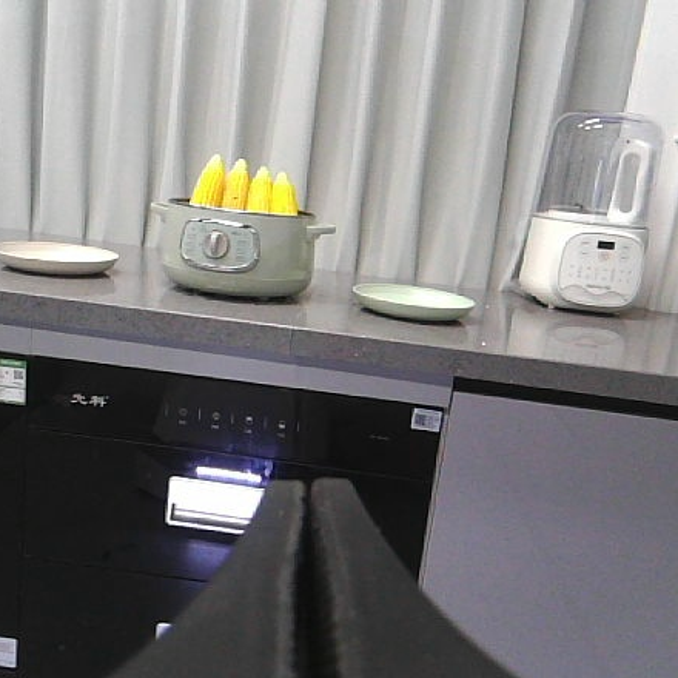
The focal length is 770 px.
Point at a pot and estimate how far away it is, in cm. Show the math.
Location: (216, 250)
Edges: (160, 242), (313, 258)
Size in the image = sqrt((313 - 160)**2 + (258 - 242)**2) = 154 px
Actual size ~ 23.9 cm
Distance from the camera = focal length * actual size / size in the image = 770 * 23.9 / 154 = 119.5 cm
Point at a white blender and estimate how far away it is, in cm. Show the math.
Location: (586, 234)
Edges: (576, 306), (604, 114)
Size in the image = sqrt((604 - 576)**2 + (306 - 114)**2) = 194 px
Actual size ~ 35.1 cm
Distance from the camera = focal length * actual size / size in the image = 770 * 35.1 / 194 = 139.3 cm
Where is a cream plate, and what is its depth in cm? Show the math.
Location: (389, 304)
Edges: (355, 295), (470, 310)
Size in the image = sqrt((470 - 355)**2 + (310 - 295)**2) = 116 px
Actual size ~ 17.6 cm
Distance from the camera = focal length * actual size / size in the image = 770 * 17.6 / 116 = 116.8 cm
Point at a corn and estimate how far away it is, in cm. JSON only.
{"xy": [210, 185], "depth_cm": 126.0}
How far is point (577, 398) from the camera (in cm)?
103.4
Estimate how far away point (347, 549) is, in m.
0.094
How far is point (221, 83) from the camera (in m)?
1.591
